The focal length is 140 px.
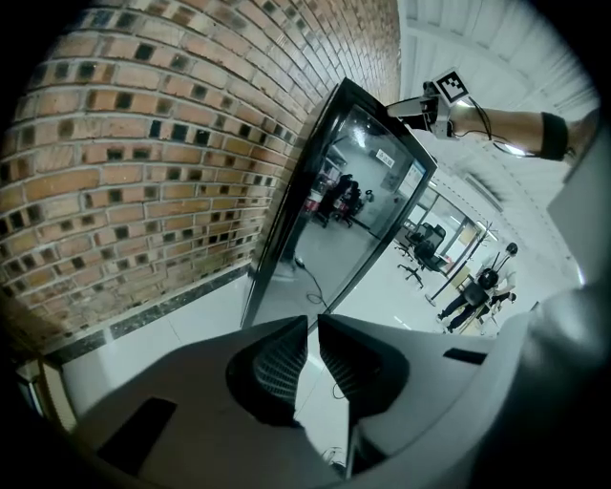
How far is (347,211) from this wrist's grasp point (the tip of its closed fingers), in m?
0.307

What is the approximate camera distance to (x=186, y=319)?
55.4 centimetres

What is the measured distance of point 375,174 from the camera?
12.92 inches

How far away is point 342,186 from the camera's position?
333 mm

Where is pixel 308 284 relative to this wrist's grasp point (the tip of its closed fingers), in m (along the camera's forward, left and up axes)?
(0.392, 0.011, -0.107)

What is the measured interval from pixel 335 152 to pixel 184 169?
1.460 ft

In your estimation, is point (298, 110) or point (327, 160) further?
point (298, 110)

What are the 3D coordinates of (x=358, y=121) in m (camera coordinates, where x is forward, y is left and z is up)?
(0.253, -0.105, 0.255)

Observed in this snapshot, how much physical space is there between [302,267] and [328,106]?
0.428m

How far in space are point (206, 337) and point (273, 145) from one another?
38.34 inches

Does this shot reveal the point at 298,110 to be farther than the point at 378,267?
No

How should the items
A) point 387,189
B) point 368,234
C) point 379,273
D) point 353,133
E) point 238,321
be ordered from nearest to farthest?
point 353,133 → point 387,189 → point 368,234 → point 238,321 → point 379,273

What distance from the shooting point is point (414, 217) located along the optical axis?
4.684 meters

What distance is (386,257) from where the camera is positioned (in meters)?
2.833

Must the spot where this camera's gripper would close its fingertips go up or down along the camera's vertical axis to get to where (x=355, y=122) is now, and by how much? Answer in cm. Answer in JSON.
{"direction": "up", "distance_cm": 30.5}

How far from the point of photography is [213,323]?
2.031 ft

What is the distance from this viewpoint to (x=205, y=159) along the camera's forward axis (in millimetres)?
376

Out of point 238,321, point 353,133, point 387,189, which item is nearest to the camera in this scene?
point 353,133

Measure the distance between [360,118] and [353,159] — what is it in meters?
0.092

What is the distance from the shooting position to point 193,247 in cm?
52.3

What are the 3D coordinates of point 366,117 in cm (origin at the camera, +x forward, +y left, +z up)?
(24.9, -12.4, 26.6)

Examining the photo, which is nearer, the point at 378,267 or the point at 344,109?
the point at 344,109

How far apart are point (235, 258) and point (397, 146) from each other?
36.50 inches

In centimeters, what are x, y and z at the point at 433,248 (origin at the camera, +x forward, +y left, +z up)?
(240.6, -252.9, -19.8)

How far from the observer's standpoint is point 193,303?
641 mm

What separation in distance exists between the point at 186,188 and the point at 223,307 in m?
0.672

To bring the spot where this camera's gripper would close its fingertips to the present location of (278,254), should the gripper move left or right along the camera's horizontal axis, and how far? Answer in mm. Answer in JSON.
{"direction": "left", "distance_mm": 97}
